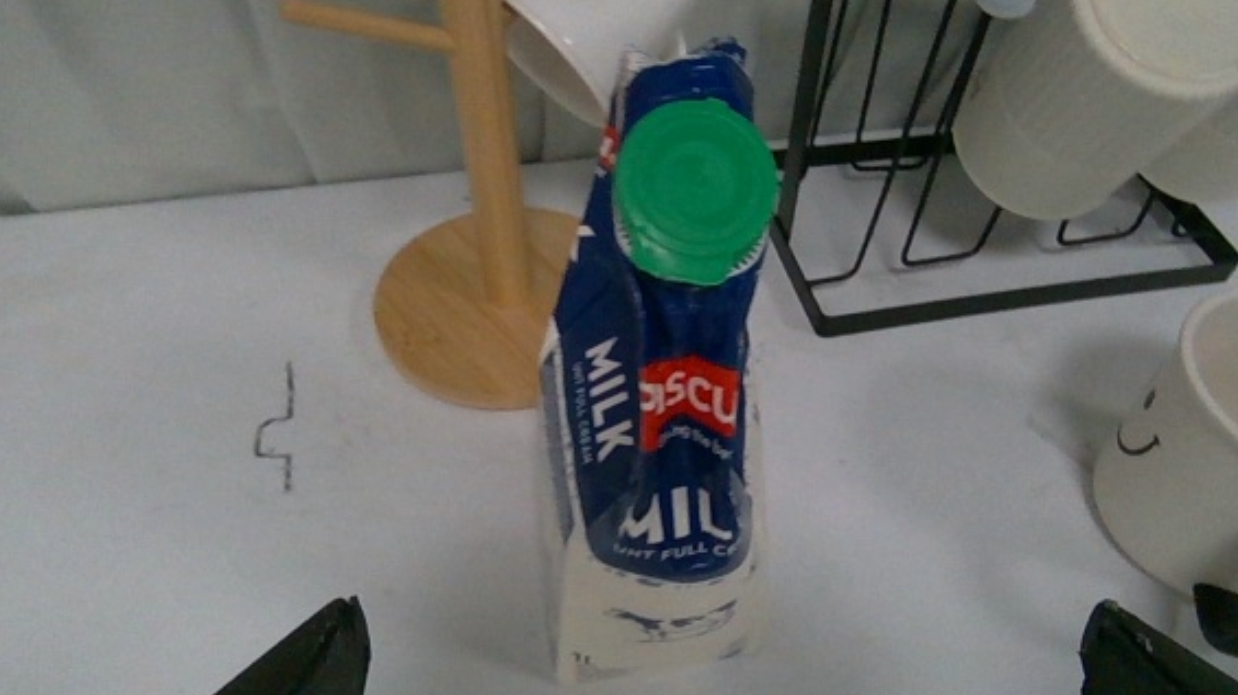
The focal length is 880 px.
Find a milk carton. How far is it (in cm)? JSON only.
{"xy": [656, 540], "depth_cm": 19.7}
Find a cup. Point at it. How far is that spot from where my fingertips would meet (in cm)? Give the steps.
Where the fingertips would meet: pixel (705, 608), depth ≈ 10.2 cm
Cup: pixel (1210, 481), depth ≈ 28.9 cm
Forward = object depth - fingertip depth = 28.9 - 10.2 = 18.7 cm
Right of the fingertips ≈ 18.5 cm
Down from the fingertips ≈ -0.2 cm
Straight-line distance = √(forward² + right² + down²) = √(18.7² + 18.5² + (-0.2)²) = 26.3 cm
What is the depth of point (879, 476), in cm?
36.6
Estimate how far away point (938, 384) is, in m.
0.40
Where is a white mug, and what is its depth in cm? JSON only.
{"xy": [1158, 25], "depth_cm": 29.5}
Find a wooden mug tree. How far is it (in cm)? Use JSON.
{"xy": [465, 299], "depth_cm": 40.6}
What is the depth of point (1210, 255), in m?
0.46
